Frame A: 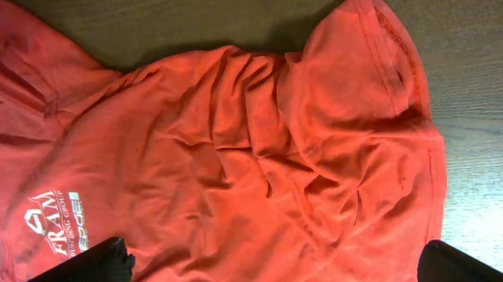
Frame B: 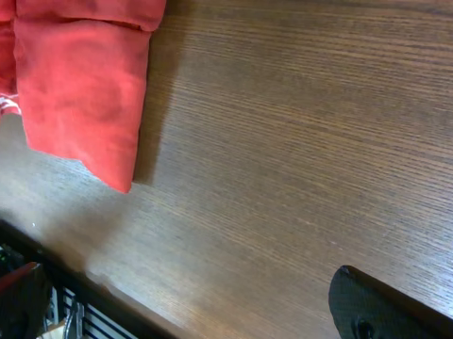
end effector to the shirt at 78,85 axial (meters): 0.185
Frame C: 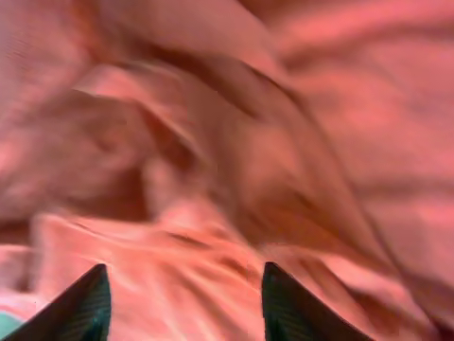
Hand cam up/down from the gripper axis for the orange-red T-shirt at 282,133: up
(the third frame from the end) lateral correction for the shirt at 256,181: left
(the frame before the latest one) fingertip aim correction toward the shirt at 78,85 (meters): left 0.092; up 0.030
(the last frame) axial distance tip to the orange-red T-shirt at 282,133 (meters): 0.067
